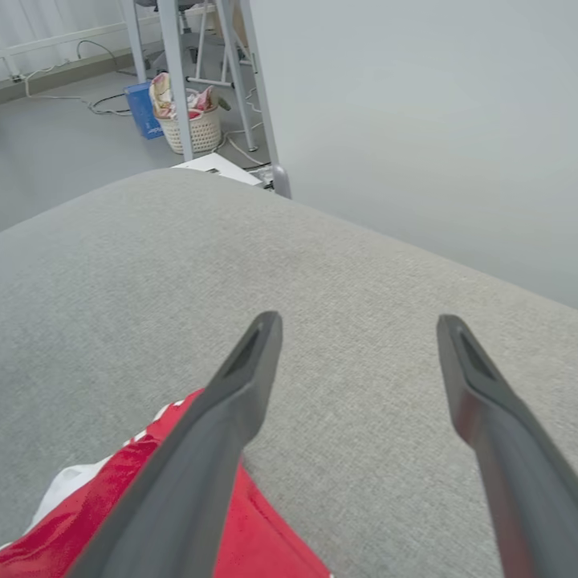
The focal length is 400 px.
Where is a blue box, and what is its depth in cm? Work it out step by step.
Pixel: (137, 93)
Edges: (136, 85), (150, 139)
Apparent size = √((150 − 136)² + (139 − 85)²) = 56 px
Physical size ≈ 23.2 cm
Depth = focal length × physical size / apparent size = 400 × 23.2 / 56 = 165.7 cm
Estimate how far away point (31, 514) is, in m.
0.235
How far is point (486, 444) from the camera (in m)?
0.076
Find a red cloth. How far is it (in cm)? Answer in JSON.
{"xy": [266, 551], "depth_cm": 18.8}
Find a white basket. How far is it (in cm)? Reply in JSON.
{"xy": [205, 125], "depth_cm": 152.1}
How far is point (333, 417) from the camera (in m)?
0.266
